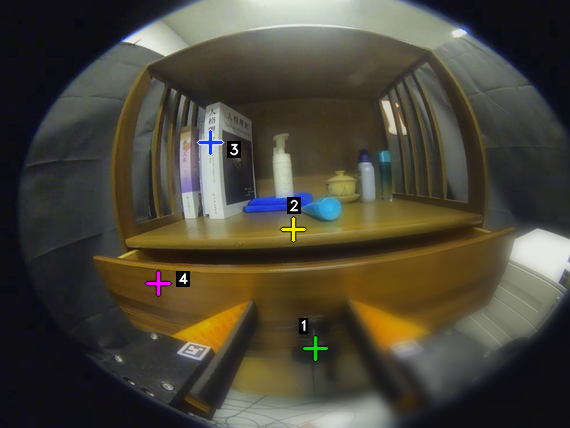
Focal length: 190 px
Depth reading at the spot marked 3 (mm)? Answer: The z-distance from the camera to the spot marked 3 is 328 millimetres.
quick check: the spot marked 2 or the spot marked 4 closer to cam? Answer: Of the spot marked 2 and the spot marked 4, the one in front from the camera's view is the spot marked 4.
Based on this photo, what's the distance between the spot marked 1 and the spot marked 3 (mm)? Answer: As the crow flies, the spot marked 1 to the spot marked 3 is 380 millimetres.
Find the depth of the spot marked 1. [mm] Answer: Measured from the camera, the spot marked 1 is 96 millimetres away.
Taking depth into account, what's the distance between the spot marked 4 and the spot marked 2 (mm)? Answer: Going straight from the spot marked 4 to the spot marked 2 covers 166 millimetres.
